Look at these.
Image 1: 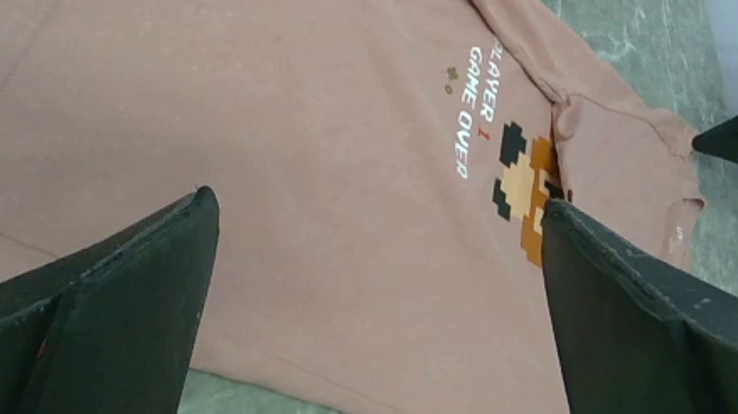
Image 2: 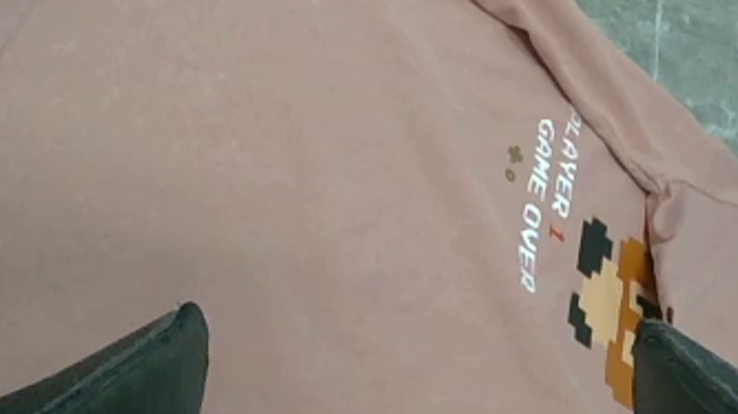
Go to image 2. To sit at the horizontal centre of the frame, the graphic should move left.
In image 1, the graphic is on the right.
